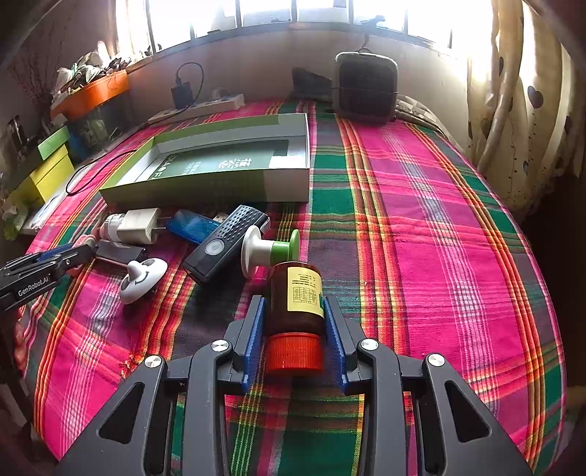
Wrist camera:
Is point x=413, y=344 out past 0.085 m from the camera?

yes

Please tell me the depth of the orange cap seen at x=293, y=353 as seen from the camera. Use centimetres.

approx. 9.0 cm

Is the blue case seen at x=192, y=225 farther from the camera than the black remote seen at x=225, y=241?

yes

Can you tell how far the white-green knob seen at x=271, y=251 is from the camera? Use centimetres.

approx. 13.5 cm

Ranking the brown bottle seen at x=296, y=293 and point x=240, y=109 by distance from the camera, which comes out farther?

point x=240, y=109

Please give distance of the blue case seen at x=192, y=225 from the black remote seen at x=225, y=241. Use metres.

approx. 0.043 m

